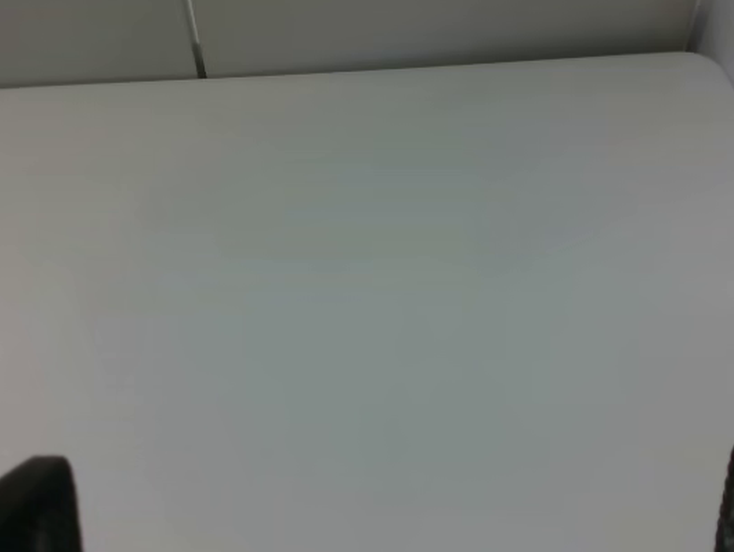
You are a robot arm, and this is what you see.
Camera distance of the point at x=365, y=141? Roughly is fine.
59 cm
Of the point at x=50, y=515 and the point at x=351, y=266, which lies nearer to the camera?
the point at x=50, y=515
Compared with the point at x=288, y=40, is the point at x=404, y=280 closer to the camera? Return a boolean.
true
